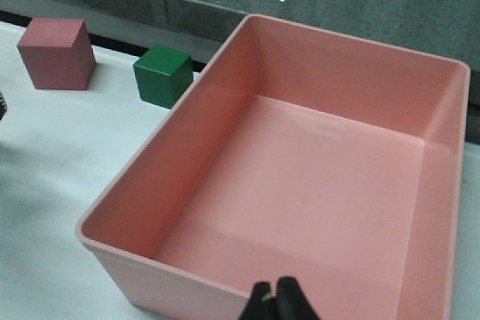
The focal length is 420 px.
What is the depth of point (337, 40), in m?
0.452
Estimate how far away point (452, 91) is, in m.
0.441
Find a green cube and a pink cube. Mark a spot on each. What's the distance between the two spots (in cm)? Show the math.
Green cube: at (163, 72), depth ~ 47.8 cm
Pink cube: at (54, 46), depth ~ 47.6 cm
Offset across the image ~ 12.4 cm
Depth offset = 47.8 - 47.6 = 0.2 cm
Distance = sqrt(offset across the image**2 + depth offset**2) = sqrt(12.4**2 + 0.2**2) = 12.4 cm
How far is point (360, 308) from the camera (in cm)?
36.0
